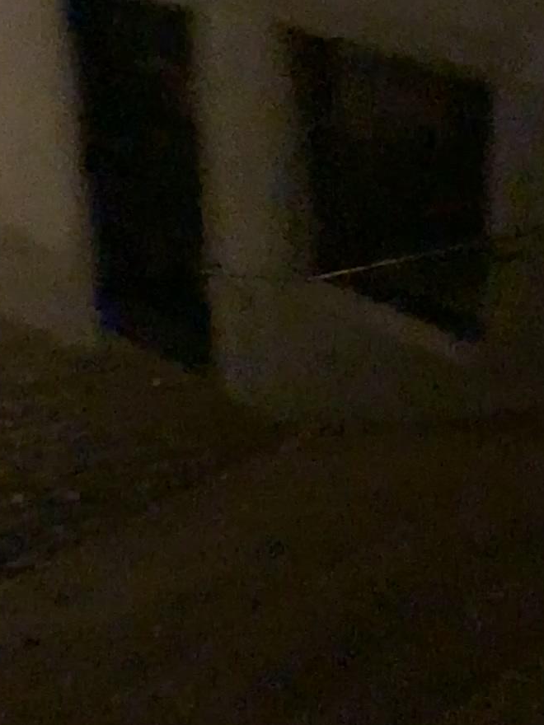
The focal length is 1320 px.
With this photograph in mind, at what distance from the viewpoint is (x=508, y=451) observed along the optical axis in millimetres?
4908

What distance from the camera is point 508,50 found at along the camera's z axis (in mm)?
4805

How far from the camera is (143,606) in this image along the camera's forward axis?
4466mm

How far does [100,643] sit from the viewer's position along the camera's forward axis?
4.27 metres

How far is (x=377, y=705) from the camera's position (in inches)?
121

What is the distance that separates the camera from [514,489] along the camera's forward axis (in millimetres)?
4421

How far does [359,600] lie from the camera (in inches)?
151
